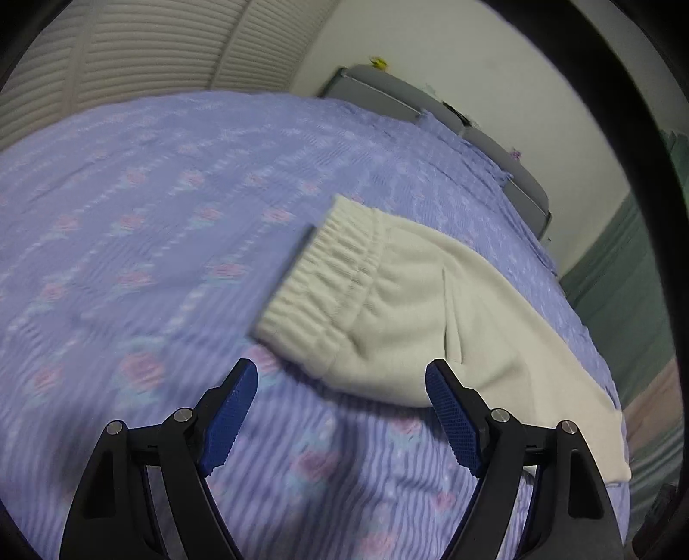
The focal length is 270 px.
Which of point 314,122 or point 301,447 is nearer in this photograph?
point 301,447

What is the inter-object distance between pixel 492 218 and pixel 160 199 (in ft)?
3.06

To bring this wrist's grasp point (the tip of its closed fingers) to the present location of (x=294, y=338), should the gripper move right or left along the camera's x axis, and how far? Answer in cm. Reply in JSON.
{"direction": "left", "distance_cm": 2.2}

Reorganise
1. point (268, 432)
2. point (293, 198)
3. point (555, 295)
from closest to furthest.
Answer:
point (268, 432) < point (293, 198) < point (555, 295)

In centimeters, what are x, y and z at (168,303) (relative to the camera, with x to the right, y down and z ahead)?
(-9.0, 0.5, 11.7)

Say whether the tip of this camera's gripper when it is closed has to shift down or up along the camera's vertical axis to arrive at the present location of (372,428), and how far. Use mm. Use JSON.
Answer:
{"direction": "down", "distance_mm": 37}

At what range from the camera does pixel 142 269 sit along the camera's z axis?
0.396 ft

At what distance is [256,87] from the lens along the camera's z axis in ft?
4.21

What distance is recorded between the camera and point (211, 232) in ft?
0.54

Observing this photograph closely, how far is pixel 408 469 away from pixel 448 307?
103mm

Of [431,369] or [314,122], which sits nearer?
[431,369]

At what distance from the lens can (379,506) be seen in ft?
0.33

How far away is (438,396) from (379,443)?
50mm

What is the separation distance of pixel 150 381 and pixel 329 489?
0.314ft

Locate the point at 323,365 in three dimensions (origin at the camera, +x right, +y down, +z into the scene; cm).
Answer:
(-0.9, 3.4, 12.2)

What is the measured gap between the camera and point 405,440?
13.0 centimetres

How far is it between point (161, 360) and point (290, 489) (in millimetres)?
83

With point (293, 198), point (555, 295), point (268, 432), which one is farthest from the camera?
point (555, 295)

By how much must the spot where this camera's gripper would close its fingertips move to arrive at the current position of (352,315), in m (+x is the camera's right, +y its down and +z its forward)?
(0.006, -0.023, 0.004)

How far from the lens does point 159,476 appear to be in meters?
0.07

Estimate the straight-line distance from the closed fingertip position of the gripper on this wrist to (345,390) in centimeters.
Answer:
1.4

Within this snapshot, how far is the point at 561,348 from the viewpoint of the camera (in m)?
0.27

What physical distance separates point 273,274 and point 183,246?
0.205 feet

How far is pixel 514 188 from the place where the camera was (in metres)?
1.37

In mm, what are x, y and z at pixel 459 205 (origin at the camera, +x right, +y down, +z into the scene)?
(285, -214, 571)

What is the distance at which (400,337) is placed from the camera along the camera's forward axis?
13.6cm
